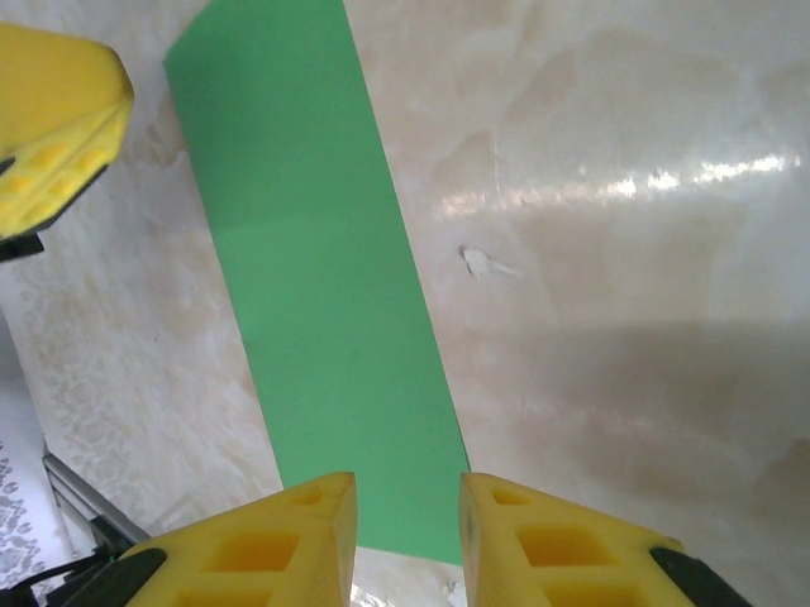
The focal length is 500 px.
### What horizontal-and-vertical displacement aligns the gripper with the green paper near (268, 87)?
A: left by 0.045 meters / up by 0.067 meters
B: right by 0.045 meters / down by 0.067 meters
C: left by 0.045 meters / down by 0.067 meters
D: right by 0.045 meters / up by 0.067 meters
A

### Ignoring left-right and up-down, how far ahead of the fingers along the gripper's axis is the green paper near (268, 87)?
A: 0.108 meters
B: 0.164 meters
A

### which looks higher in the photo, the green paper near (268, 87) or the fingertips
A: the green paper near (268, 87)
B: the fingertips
A

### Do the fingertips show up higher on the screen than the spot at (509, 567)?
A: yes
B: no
A

